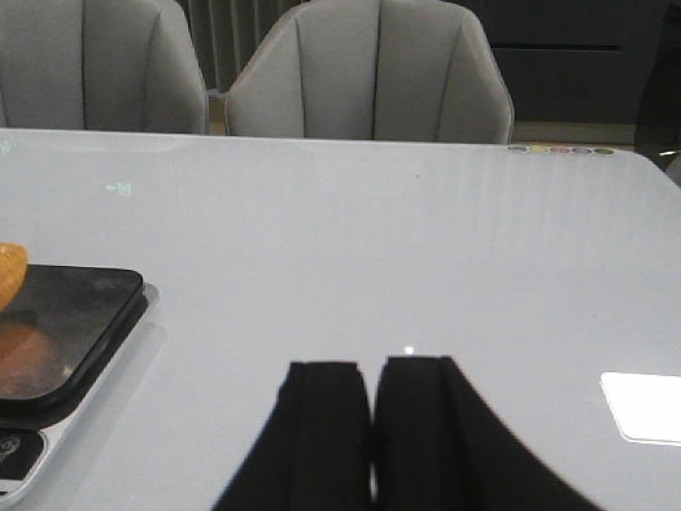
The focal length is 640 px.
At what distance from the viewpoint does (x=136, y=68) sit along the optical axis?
1.127 meters

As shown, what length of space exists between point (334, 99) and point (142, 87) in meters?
0.338

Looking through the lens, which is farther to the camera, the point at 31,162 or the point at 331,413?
the point at 31,162

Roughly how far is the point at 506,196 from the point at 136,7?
78.6 centimetres

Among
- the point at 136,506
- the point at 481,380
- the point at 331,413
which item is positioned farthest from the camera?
the point at 481,380

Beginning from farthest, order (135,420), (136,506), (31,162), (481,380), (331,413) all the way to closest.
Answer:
(31,162), (481,380), (135,420), (136,506), (331,413)

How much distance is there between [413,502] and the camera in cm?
7.9

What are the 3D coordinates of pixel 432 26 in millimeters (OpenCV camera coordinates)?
(158, -393, 1084)

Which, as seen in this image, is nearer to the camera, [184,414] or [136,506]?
[136,506]

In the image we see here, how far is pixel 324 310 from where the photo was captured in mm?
487

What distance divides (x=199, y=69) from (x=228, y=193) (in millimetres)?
475

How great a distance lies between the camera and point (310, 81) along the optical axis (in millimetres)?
1124

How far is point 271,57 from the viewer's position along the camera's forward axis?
1092 mm

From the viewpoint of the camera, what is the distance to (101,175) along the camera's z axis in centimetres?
74.2

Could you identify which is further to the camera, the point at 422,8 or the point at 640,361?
the point at 422,8

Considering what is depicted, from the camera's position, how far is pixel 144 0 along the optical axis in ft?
3.716

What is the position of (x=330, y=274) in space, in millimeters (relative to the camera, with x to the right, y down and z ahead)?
(-9, 16, 536)

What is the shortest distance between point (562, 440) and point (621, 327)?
140mm

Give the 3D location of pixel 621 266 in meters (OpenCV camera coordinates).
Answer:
(0.245, 0.009, 0.552)

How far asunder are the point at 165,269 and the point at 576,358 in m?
0.331

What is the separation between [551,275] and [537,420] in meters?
0.186

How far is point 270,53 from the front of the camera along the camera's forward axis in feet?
3.585

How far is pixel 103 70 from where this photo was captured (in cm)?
115.5
